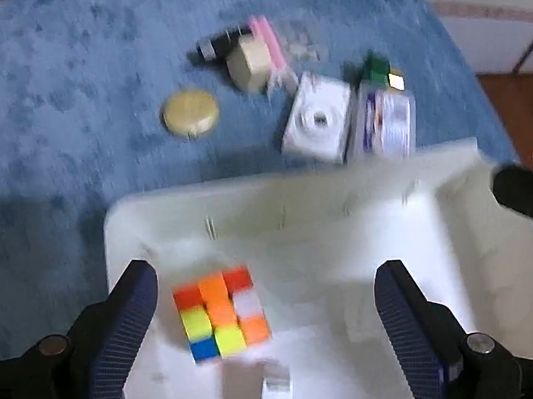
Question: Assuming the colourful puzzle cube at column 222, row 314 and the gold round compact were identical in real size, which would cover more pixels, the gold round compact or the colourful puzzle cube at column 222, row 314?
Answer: the colourful puzzle cube

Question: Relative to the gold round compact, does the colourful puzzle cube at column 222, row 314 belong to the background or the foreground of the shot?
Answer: the foreground

